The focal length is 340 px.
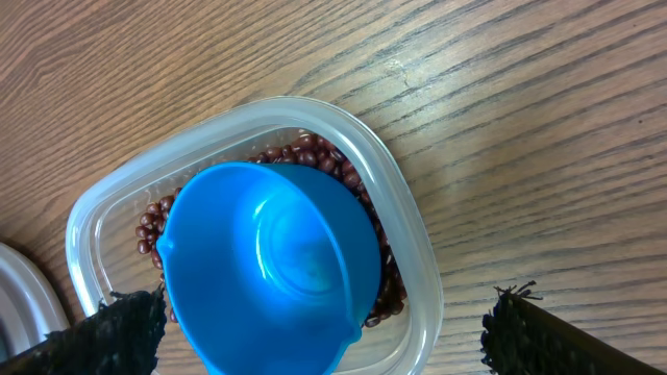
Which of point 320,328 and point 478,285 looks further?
point 478,285

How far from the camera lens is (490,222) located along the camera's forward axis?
16.4 cm

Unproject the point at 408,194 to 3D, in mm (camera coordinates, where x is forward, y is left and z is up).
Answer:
(174, -40, -4)

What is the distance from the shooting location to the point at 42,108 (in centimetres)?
25.0

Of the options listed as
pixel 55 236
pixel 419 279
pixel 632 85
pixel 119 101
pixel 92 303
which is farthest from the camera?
pixel 55 236

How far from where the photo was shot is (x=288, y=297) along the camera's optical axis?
0.166 meters

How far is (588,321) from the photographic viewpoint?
6.21 inches

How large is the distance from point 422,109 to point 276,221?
0.090 m

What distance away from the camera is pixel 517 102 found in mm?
151

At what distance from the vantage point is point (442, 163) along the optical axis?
16.6 cm

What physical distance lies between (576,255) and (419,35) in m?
0.126

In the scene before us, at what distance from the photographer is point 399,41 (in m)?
0.162

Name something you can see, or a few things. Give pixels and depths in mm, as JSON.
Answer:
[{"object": "scoop", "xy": [270, 259], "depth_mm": 169}, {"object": "beans", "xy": [324, 156], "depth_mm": 137}]

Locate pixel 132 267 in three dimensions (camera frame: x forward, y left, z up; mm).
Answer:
(248, 146, -60)

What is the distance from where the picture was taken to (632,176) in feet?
0.467

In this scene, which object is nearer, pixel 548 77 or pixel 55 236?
pixel 548 77

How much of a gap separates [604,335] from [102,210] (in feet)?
0.786

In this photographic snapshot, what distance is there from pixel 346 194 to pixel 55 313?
0.932ft
